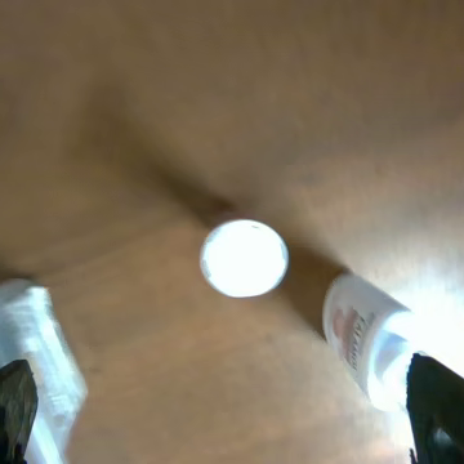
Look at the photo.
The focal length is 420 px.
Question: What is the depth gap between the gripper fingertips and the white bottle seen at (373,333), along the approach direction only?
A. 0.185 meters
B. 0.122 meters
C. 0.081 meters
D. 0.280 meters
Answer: B. 0.122 meters

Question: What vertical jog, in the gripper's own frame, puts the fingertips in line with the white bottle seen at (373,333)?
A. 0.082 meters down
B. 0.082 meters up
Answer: A. 0.082 meters down

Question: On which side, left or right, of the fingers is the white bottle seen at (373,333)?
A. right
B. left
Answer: A. right

